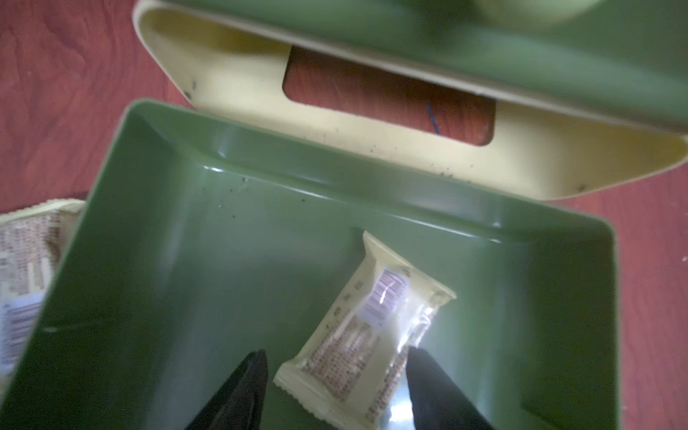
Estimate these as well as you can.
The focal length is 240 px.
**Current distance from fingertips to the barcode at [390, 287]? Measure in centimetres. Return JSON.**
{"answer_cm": 4.0}

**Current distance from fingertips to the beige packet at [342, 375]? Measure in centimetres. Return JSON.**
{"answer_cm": 3.0}

